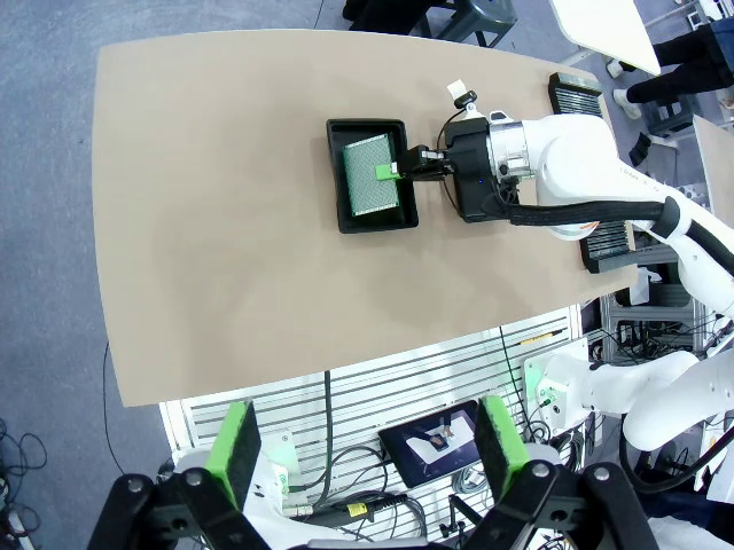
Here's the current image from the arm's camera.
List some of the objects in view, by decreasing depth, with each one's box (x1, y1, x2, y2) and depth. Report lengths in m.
1. dark stool: [642, 95, 702, 138], 2.508 m
2. white table: [550, 0, 661, 76], 1.021 m
3. black ribbed rack: [548, 73, 634, 273], 0.872 m
4. white table: [159, 305, 583, 541], 0.824 m
5. black tablet: [378, 401, 479, 488], 0.799 m
6. black plastic tray: [327, 119, 419, 234], 0.665 m

